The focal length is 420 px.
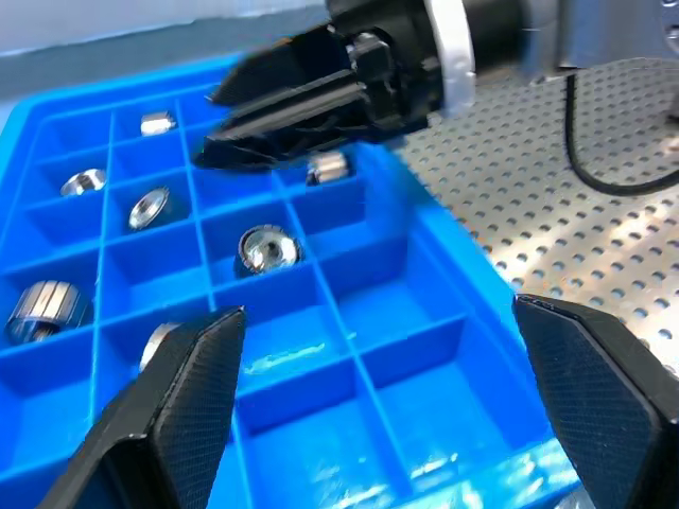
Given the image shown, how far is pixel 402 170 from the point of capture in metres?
0.222

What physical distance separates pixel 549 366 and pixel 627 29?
128 millimetres

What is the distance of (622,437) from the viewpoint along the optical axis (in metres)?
0.066

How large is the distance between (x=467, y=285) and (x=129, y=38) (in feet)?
1.804

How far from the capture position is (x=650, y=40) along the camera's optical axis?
14.2 cm

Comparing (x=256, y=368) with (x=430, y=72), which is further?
(x=256, y=368)

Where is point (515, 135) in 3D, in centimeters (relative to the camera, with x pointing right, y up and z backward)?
(15.6, 11.0, -37.2)

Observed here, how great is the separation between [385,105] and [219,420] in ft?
0.400

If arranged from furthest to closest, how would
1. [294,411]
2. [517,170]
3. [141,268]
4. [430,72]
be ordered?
[517,170] > [141,268] > [294,411] > [430,72]

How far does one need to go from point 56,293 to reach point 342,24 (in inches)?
6.73

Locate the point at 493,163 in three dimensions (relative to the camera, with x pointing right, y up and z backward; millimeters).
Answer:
(126, 77, -344)

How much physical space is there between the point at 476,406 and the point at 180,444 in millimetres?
157

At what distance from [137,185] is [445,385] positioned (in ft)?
0.651

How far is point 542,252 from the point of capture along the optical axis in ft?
0.924

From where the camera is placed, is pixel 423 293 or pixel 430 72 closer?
pixel 430 72

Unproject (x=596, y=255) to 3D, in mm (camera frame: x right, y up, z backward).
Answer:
(172, 2, -278)

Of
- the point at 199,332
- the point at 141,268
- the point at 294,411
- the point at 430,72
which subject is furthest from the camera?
the point at 141,268

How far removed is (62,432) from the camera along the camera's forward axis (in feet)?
0.600

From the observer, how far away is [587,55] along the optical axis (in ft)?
0.510

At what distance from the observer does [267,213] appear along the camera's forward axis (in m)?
0.235

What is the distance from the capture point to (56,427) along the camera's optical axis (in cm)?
18.4

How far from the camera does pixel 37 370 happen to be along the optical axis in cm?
18.4

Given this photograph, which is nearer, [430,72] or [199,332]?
[199,332]
